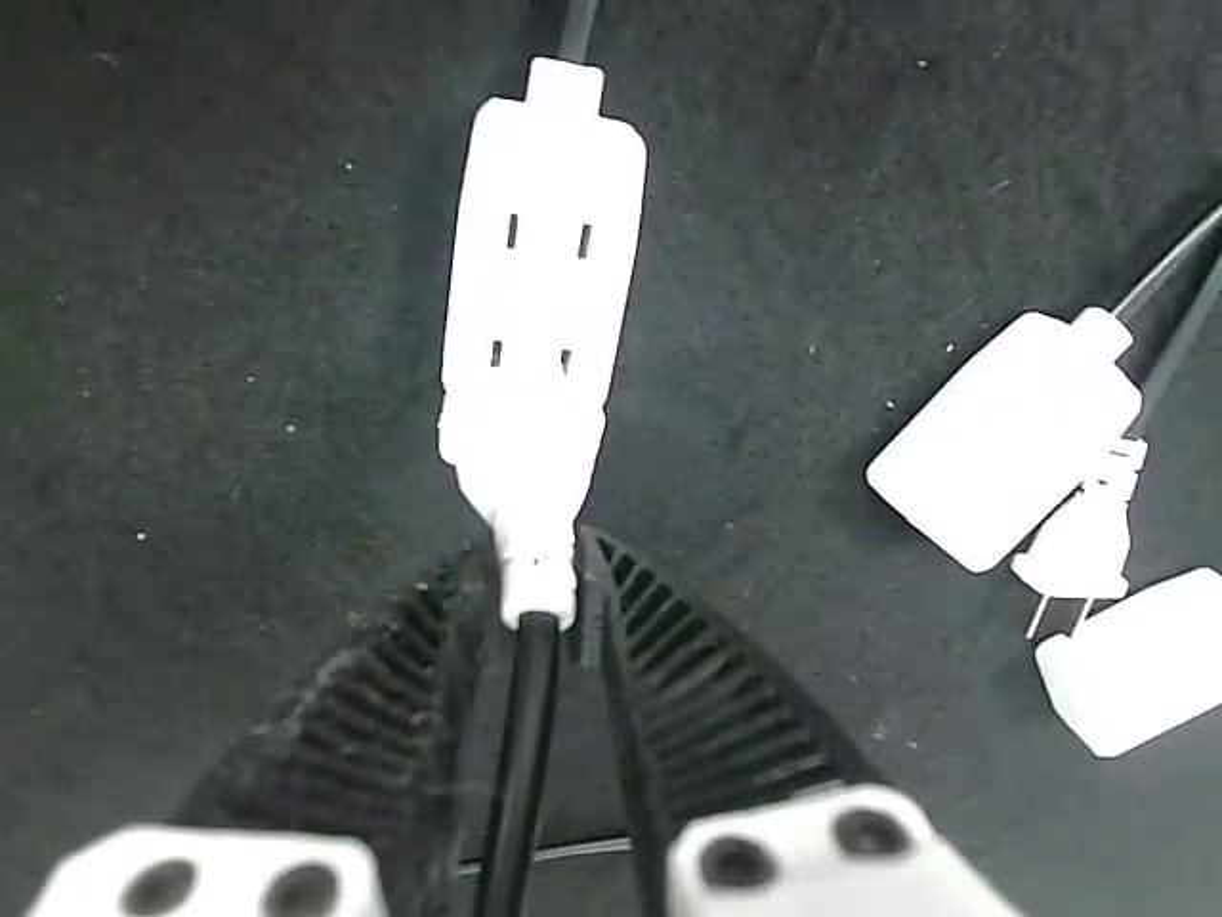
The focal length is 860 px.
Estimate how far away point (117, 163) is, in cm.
14.4
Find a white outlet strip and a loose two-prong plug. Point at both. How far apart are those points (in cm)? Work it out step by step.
White outlet strip: at (545, 287), depth ~ 14.1 cm
Loose two-prong plug: at (1079, 553), depth ~ 20.0 cm
Offset across the image ~ 12.9 cm
Depth offset = 20.0 - 14.1 = 5.9 cm
Total distance = sqrt(offset across the image**2 + depth offset**2) = sqrt(12.9**2 + 5.9**2) = 14.2 cm
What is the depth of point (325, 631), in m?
0.192
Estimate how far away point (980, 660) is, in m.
0.226
